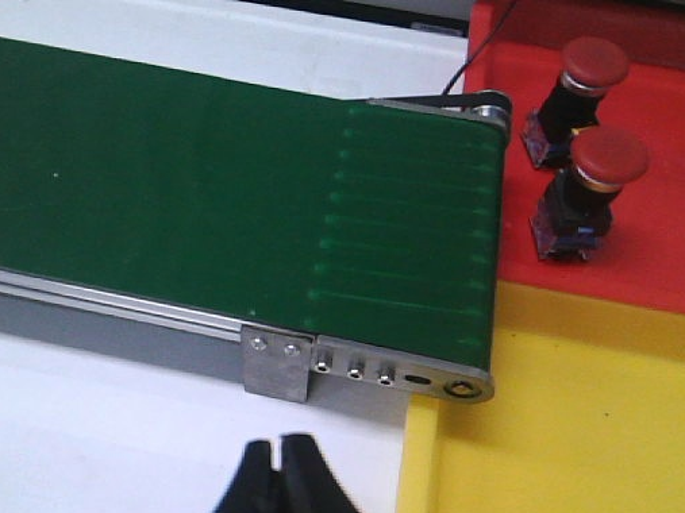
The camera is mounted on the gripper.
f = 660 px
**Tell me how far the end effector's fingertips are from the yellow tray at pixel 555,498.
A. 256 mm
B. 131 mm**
A

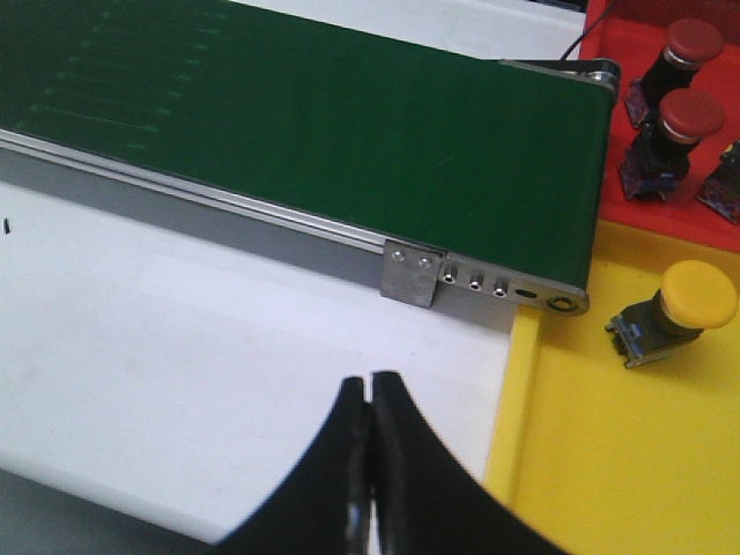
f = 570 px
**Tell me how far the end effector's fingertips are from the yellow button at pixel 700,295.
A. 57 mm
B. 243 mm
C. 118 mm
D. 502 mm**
B

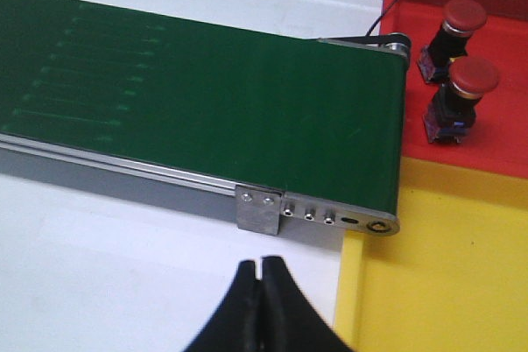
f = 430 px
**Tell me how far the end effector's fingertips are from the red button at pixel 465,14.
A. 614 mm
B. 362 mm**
B

